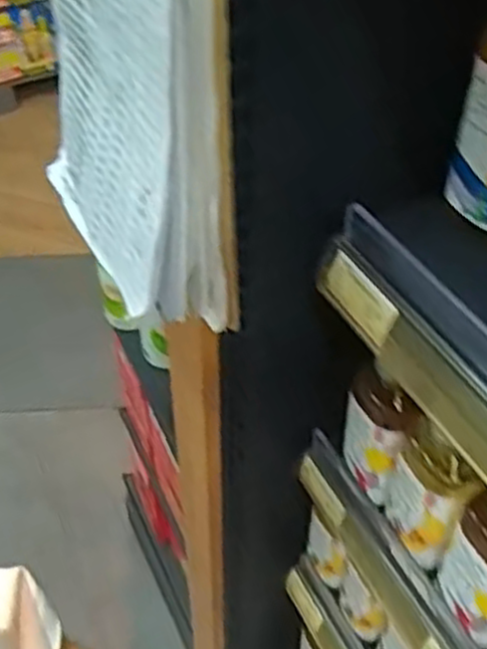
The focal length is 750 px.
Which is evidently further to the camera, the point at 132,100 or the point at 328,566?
the point at 328,566

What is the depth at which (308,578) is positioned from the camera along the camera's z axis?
906 millimetres

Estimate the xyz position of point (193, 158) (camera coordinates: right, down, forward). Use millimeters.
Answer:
(-28, -94, 412)

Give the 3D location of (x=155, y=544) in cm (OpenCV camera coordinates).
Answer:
(-17.6, 42.9, 152.3)

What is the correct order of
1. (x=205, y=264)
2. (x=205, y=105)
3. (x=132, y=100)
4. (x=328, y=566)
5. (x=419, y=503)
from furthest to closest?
(x=328, y=566) > (x=419, y=503) > (x=205, y=264) > (x=132, y=100) > (x=205, y=105)

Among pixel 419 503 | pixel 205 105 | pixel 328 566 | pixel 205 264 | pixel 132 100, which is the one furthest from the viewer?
pixel 328 566

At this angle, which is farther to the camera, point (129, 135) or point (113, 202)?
point (113, 202)

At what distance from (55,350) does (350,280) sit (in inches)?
77.92

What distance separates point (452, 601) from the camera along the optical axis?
23.92 inches

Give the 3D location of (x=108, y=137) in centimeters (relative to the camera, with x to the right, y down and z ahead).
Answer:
(-9.0, -12.4, 48.0)

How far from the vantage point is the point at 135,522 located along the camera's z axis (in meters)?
1.613

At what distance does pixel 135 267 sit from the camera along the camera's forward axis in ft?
1.582

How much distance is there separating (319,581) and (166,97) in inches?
26.33

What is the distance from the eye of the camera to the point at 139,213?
18.15 inches

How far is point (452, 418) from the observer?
506 millimetres

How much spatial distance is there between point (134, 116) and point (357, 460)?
37.5cm

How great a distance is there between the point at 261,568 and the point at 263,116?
1.142 m

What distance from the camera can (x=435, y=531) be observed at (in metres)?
0.590

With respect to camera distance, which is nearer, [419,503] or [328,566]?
[419,503]

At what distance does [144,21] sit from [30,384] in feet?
7.040

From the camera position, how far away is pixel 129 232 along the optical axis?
0.488 metres

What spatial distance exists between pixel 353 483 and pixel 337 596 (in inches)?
9.88

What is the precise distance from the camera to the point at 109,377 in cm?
232.1
